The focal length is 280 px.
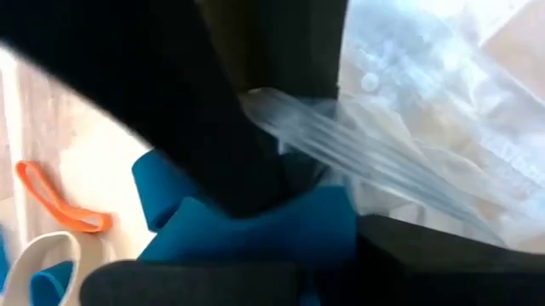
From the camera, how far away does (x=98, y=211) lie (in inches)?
6.53

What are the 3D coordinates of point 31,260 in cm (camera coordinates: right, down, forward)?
(-14.7, 6.4, 16.5)

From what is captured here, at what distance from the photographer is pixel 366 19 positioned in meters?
0.124

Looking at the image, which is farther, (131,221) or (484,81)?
(131,221)

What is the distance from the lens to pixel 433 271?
34 millimetres

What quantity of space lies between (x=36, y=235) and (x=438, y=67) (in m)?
0.252

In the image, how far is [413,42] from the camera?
0.387ft

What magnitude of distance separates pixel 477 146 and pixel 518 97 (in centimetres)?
2.4

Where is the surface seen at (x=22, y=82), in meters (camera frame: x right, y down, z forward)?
(-0.181, -0.052, 0.196)

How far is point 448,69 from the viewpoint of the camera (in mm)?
114

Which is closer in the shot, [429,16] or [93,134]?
[429,16]

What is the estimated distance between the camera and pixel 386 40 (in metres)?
0.121

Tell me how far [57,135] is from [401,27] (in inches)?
8.40

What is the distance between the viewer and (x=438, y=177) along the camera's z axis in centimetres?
11.3

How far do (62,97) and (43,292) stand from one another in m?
0.121

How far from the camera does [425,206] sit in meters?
0.117
